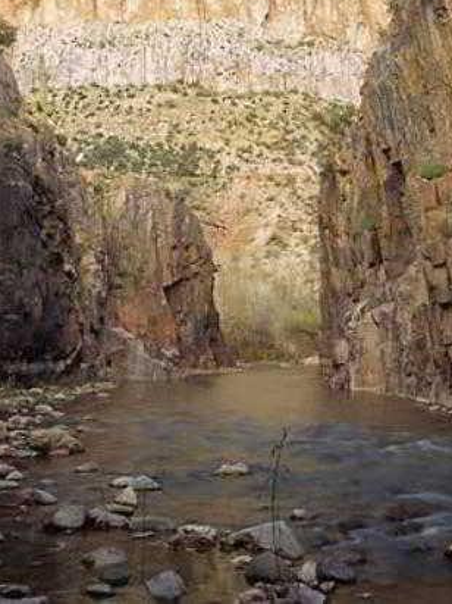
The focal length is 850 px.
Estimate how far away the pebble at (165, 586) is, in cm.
705.5
